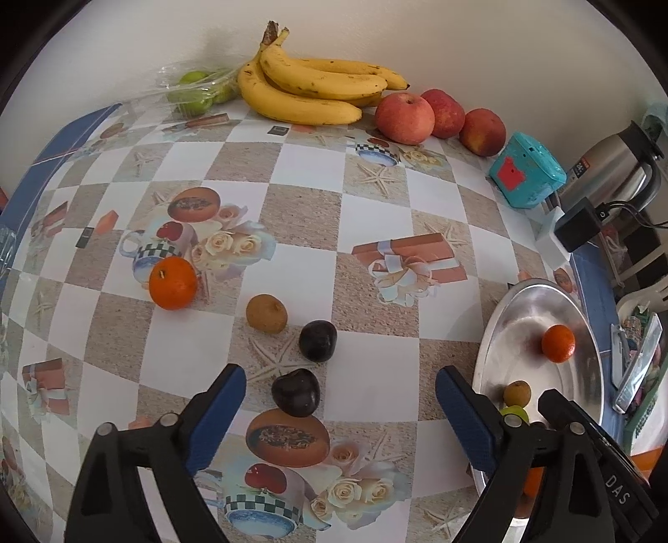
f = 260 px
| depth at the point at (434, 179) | 0.26 m |
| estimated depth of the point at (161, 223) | 0.18 m |
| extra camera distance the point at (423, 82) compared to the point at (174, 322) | 0.14 m |
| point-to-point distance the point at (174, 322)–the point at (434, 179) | 0.29 m |
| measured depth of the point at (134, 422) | 0.12 m |
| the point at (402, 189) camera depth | 0.24 m |
